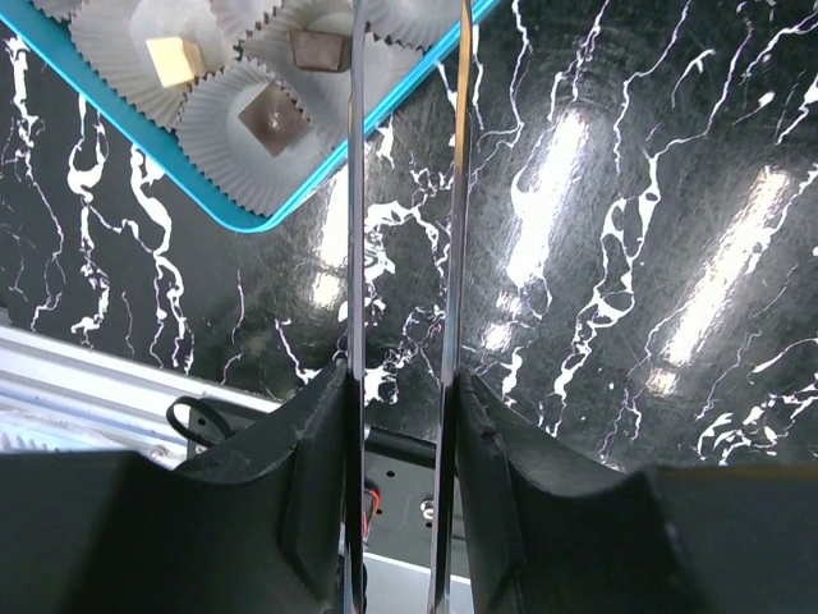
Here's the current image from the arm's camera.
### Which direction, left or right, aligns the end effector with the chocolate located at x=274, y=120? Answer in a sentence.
For the chocolate located at x=274, y=120, it's left.

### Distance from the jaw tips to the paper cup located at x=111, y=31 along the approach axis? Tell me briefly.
About 165 mm along the axis.

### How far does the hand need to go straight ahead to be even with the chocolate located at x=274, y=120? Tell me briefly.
Looks like 152 mm.

